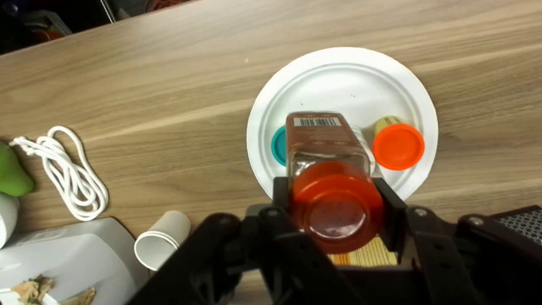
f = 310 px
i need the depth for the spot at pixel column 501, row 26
0.317 meters.
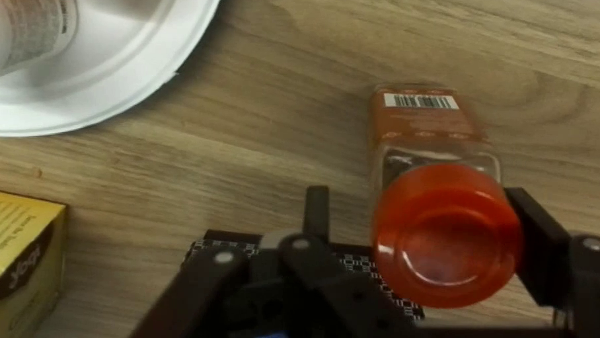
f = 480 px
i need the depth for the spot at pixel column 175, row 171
0.257 meters.
